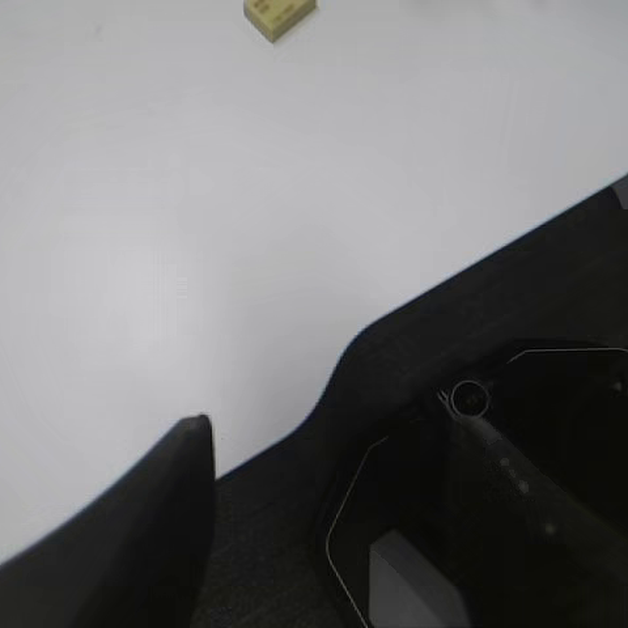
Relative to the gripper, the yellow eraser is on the left.
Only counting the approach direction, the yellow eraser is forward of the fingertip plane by 24 centimetres.
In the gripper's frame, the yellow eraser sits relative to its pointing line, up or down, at 8 centimetres up.
